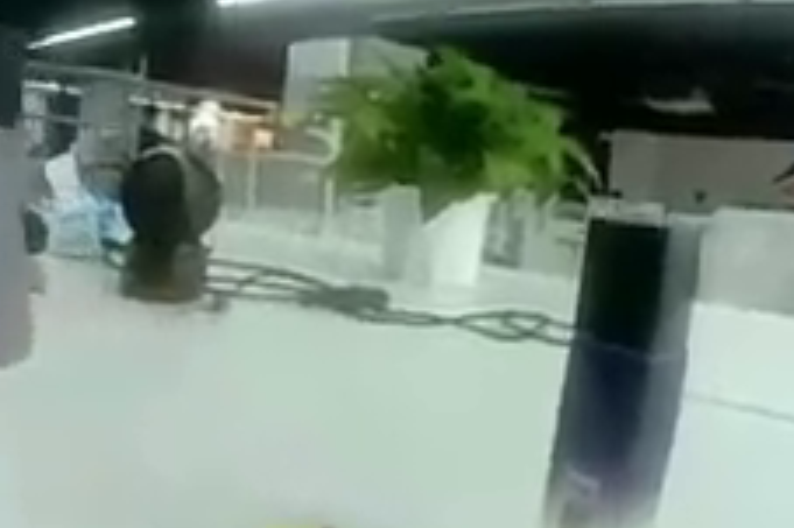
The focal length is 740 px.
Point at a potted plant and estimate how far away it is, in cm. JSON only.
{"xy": [438, 134], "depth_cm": 92.4}
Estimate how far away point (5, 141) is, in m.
0.148
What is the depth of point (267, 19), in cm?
517.5
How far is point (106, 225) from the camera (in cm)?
83.4
